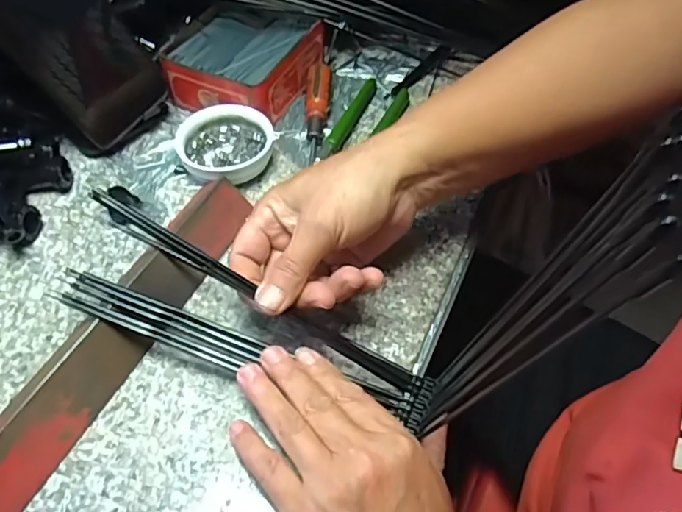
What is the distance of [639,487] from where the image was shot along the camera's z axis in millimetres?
265

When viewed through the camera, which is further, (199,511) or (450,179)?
(450,179)

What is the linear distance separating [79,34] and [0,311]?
0.669m

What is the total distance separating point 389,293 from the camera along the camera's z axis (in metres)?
0.373

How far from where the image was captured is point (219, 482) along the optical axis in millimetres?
298

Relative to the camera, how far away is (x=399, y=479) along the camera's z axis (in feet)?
0.864

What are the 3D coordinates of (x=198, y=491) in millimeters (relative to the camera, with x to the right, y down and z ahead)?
(-76, 125, 295)

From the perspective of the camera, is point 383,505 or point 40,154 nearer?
point 383,505

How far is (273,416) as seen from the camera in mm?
291

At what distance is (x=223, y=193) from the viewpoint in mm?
399

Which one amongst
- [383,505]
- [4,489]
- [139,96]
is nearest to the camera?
[383,505]

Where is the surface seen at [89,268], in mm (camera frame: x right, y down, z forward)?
(-174, 9, 383)

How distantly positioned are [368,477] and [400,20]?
0.395m

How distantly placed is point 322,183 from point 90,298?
0.514 feet

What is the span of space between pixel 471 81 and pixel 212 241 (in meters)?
0.199

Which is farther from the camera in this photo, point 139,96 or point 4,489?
point 139,96

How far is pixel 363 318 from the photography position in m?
0.361

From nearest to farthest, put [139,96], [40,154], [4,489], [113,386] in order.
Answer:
1. [4,489]
2. [113,386]
3. [40,154]
4. [139,96]

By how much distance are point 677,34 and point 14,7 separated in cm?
90.9

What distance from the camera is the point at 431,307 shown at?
36.6 centimetres

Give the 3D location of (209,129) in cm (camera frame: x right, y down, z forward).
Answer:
(-10.7, -10.3, 45.2)

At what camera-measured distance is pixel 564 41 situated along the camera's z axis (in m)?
0.336

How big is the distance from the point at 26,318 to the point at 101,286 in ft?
0.215
